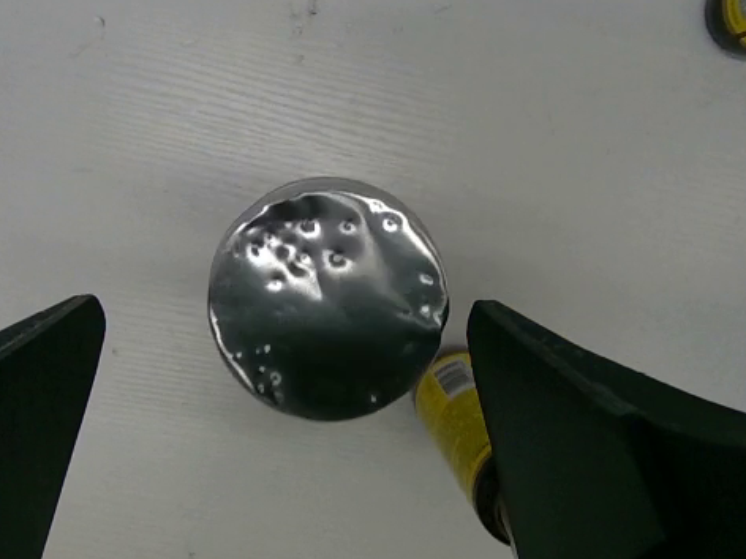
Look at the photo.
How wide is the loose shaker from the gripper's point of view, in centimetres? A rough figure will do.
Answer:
5 cm
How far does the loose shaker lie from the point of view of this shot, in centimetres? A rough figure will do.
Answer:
14 cm
